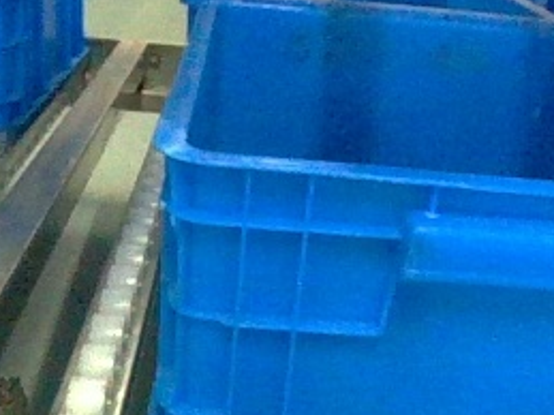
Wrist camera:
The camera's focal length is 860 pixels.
Seen from the camera, the point at (242, 306) lies at a depth of 15.5 inches.
The distance from the camera to the point at (433, 300) is 15.3 inches.
In the real scene, the point at (289, 330) and the point at (13, 108) are separated by 23.0 inches, point to point.
The distance between the lens and the point at (182, 394) is 16.3 inches.
